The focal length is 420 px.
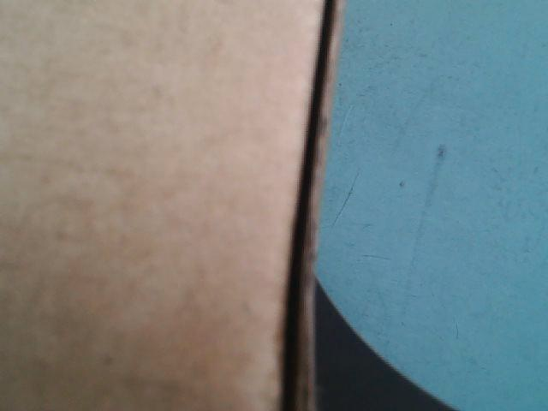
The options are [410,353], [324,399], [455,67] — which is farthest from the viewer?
[455,67]

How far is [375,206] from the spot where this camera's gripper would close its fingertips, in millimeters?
189

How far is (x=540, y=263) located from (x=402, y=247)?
0.304 feet

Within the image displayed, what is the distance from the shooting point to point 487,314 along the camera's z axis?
0.28 m

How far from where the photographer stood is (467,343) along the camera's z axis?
10.94 inches

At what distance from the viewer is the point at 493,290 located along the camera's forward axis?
0.28 metres

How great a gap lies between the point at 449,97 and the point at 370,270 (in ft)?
0.46

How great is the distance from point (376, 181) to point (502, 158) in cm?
9.2

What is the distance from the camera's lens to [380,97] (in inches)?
12.37

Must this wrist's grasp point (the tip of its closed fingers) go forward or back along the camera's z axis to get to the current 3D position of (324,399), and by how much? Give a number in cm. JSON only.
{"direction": "back", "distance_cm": 5.9}

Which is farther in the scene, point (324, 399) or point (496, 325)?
point (496, 325)

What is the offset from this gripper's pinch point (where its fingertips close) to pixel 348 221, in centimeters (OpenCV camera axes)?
(5.1, -0.7, 17.2)

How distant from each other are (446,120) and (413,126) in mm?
25

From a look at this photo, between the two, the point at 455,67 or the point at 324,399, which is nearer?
the point at 324,399

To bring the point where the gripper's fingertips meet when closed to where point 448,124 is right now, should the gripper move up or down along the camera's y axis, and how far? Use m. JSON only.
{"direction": "up", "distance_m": 0.077}

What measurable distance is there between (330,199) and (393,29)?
142 millimetres

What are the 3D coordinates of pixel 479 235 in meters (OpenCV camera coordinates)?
(0.141, 0.034, 0.293)

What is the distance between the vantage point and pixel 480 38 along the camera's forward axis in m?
0.33

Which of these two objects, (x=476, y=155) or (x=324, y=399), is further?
(x=476, y=155)

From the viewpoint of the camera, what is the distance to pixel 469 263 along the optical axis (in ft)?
0.95

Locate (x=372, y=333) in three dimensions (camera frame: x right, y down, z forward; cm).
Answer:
(6.5, 9.7, 27.9)

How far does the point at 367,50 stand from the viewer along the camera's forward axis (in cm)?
32.2

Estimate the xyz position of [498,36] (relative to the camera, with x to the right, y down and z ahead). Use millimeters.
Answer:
(172, -114, 325)

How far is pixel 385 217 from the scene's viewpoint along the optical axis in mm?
295

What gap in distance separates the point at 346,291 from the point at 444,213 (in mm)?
88

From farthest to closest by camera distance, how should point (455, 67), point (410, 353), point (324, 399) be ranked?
point (455, 67) → point (410, 353) → point (324, 399)

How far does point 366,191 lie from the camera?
0.981 ft
